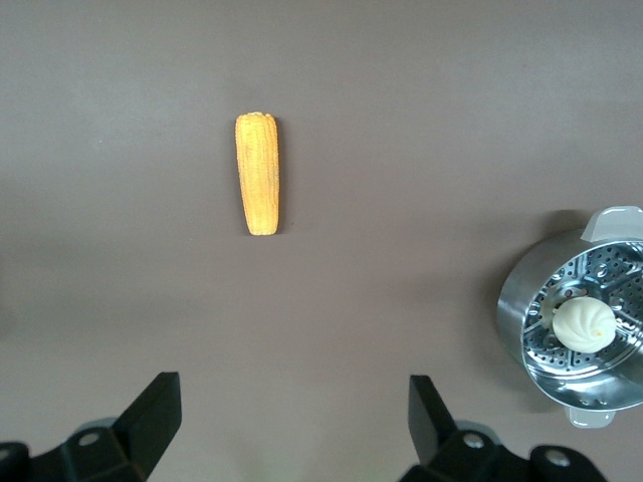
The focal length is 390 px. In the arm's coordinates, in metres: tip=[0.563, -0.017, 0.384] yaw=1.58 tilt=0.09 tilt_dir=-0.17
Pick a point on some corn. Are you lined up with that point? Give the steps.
Corn: pixel (255, 130)
Where the gripper would land: (317, 228)
Gap right in the picture ≈ -0.072 m
Gap up in the picture ≈ 0.130 m
Picture right, in the arm's axes = (cos(yaw), sin(yaw)) = (cos(1.58), sin(1.58)) = (-0.009, 1.000)
Picture up, in the arm's axes = (-sin(yaw), cos(yaw)) = (-1.000, -0.009)
Move = gap right × picture right + gap up × picture up = -0.072 × (-0.009, 1.000) + 0.130 × (-1.000, -0.009) = (-0.129, -0.073) m
Target = tip + move = (0.563, -0.017) + (-0.129, -0.073) = (0.434, -0.090) m
Length of the move = √((-0.129)² + (-0.073)²) = 0.148 m
Lined up (within 0.02 m)? 0.148 ≥ 0.02, so no
